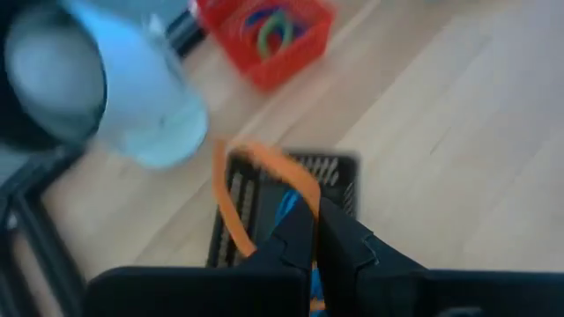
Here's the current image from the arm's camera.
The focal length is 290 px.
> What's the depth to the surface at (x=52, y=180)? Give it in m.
About 0.353 metres from the camera.
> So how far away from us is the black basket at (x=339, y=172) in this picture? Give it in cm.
The depth is 24.6 centimetres.
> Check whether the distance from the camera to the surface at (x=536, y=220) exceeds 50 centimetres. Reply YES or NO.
NO
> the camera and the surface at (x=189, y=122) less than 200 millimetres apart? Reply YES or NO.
NO
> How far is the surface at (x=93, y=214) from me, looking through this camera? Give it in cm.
About 32.8 centimetres.
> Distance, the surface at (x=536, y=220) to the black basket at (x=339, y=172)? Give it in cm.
Straight line: 16.3 centimetres.
